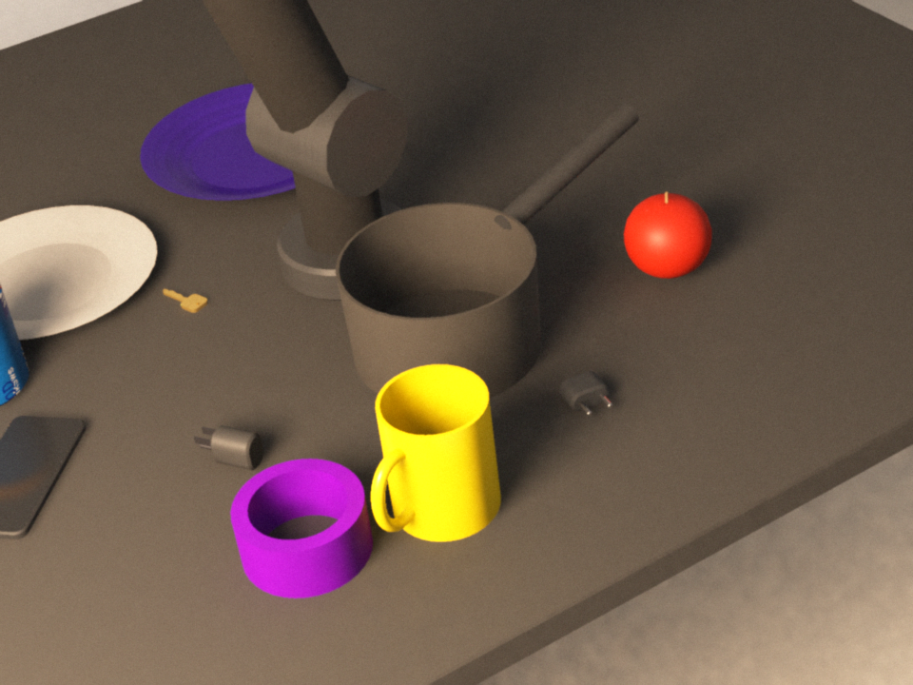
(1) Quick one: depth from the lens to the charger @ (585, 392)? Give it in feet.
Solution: 4.5 ft.
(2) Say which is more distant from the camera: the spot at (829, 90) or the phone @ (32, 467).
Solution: The spot at (829, 90).
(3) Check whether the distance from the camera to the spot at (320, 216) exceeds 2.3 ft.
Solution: Yes.
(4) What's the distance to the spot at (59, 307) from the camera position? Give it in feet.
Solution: 5.2 ft.
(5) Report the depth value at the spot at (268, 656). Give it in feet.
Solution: 4.0 ft.
